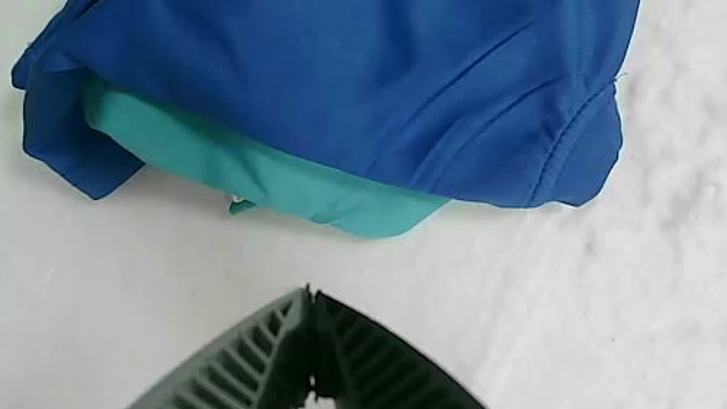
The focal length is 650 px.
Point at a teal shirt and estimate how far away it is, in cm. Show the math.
Position in the image: (306, 187)
Edges: (86, 118), (408, 229)
Apparent span = sqrt((408 - 86)^2 + (229 - 118)^2) = 341 px
Actual span: about 13.7 cm
Distance from the camera = focal length * actual span / apparent span = 650 * 13.7 / 341 = 26.1 cm
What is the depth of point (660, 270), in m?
0.26
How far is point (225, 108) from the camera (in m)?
0.24
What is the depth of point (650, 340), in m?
0.26
